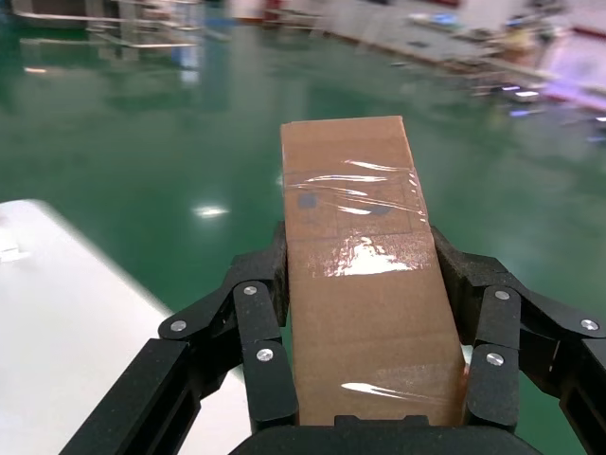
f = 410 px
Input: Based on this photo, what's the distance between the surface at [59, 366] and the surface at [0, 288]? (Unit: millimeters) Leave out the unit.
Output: 229
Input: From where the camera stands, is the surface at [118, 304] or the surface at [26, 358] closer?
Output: surface at [26, 358]
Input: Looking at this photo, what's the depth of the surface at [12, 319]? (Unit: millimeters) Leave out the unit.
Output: 735
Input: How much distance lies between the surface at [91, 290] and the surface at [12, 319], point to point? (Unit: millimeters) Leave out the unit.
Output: 125
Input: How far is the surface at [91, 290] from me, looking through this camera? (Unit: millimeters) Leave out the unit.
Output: 806
